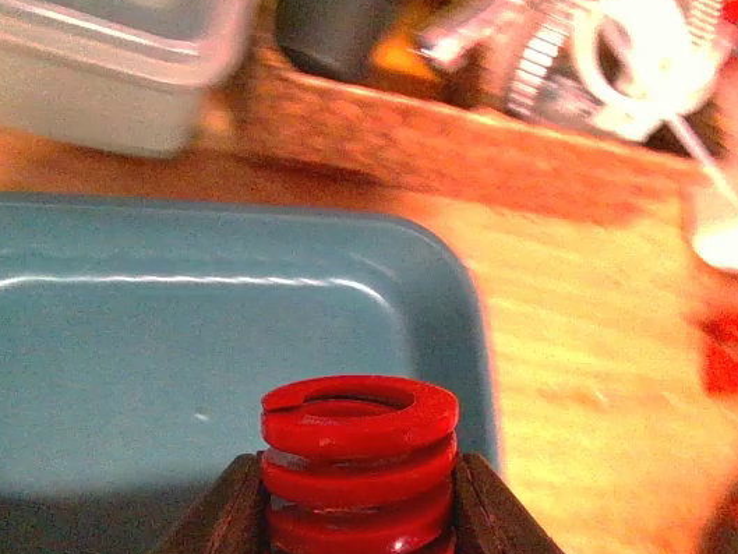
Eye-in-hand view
Between the spot at <613, 477> and the spot at <161, 423>, the more distant from the lens is the spot at <613, 477>.
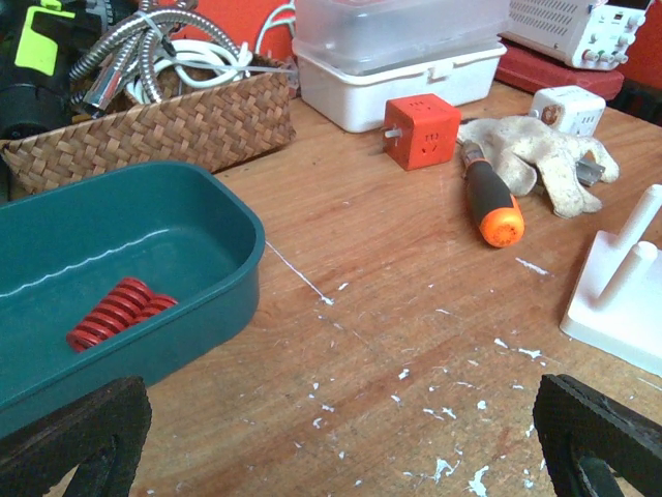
Between the spot at <84, 416> and the spot at <524, 403>, the more distant from the lens is the spot at <524, 403>.
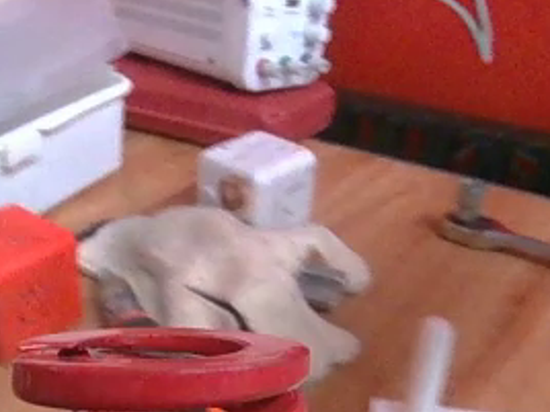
Between the spot at <526, 333> and the spot at <401, 121>, the more distant from the lens is the spot at <401, 121>.
